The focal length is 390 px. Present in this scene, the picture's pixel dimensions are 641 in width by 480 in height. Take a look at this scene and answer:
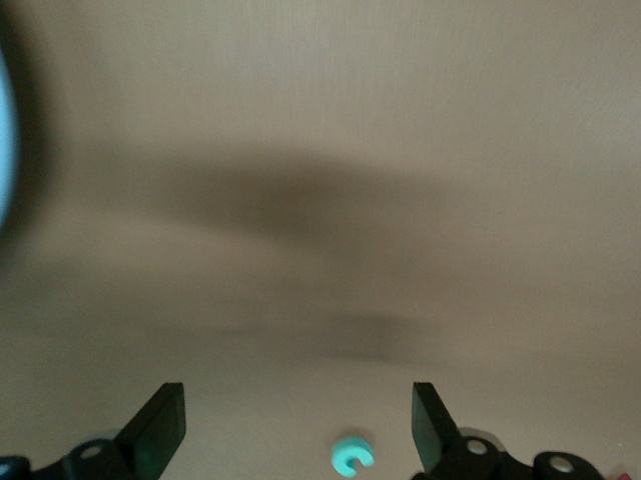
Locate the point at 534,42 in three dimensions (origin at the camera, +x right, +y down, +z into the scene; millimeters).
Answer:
(92, -89, 169)

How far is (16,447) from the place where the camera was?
0.228 metres

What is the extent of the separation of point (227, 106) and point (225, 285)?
0.287 feet

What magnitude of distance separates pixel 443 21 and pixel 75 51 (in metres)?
0.153

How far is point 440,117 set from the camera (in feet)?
0.581

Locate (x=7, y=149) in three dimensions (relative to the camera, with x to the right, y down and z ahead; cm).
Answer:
(-11.9, -3.6, 14.5)

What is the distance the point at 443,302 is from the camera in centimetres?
21.2

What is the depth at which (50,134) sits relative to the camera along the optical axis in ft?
0.541

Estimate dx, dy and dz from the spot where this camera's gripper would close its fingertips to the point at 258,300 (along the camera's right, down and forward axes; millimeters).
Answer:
(-24, -33, 40)

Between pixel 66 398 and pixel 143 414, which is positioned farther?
pixel 66 398

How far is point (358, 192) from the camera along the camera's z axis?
18.7 centimetres

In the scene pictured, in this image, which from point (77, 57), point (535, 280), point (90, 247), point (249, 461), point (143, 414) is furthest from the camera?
point (249, 461)

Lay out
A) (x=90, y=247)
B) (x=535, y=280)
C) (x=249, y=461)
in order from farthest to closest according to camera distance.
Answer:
(x=249, y=461) → (x=535, y=280) → (x=90, y=247)

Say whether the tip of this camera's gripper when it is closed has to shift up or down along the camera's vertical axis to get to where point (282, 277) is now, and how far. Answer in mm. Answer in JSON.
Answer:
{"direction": "up", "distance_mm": 45}

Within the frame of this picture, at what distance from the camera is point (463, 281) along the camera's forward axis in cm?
20.8

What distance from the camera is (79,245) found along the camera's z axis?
0.186 m

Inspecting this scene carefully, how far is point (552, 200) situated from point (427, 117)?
0.079 metres

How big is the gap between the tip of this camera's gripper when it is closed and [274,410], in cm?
7.9

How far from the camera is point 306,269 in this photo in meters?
0.200

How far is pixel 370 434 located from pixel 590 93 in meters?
0.221

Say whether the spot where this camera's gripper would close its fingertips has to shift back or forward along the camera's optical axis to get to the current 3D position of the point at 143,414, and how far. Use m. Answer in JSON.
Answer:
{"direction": "back", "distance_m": 0.041}

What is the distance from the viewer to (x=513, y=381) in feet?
0.770

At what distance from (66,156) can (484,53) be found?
0.621 feet

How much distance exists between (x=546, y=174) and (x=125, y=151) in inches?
7.85

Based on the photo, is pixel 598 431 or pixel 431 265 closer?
pixel 431 265

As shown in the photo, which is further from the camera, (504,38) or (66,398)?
(66,398)

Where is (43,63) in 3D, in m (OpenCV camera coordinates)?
(-0.113, -0.073, 0.155)
